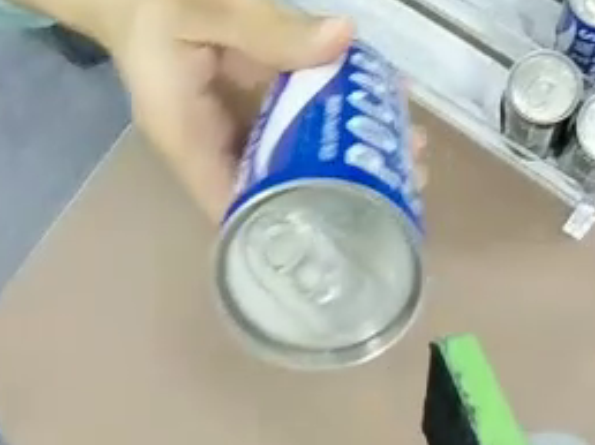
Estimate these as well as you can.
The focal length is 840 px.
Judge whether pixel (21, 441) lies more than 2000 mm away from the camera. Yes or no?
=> No.
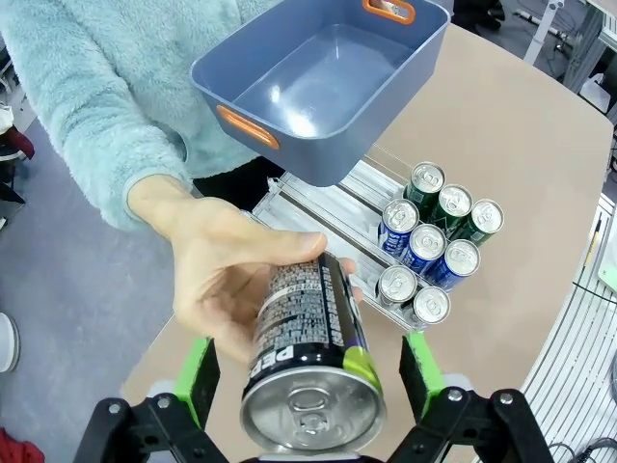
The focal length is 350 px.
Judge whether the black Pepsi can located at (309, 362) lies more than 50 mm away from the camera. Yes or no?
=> Yes.
